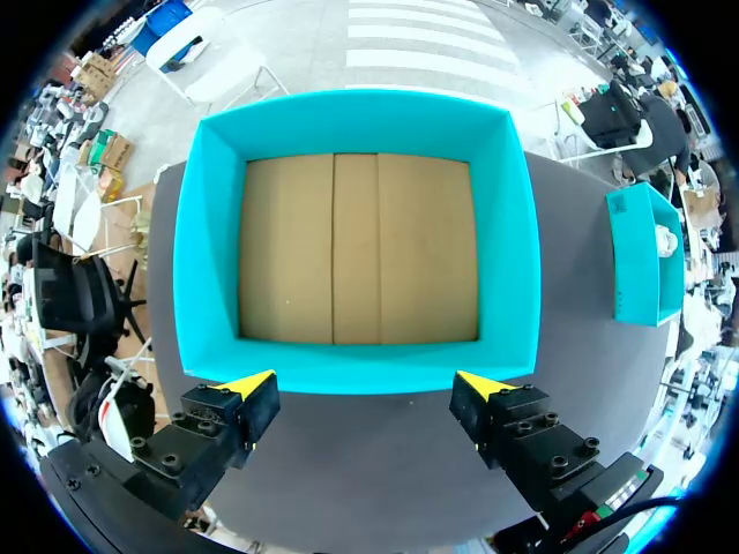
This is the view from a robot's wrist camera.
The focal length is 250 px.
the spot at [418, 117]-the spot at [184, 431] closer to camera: the spot at [184, 431]
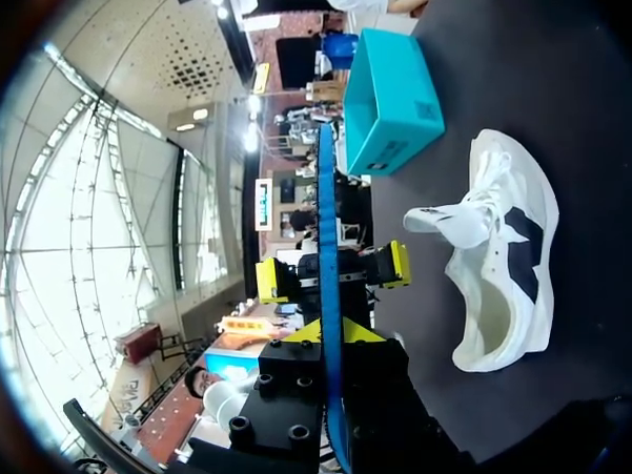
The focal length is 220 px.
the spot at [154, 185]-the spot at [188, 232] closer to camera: the spot at [154, 185]
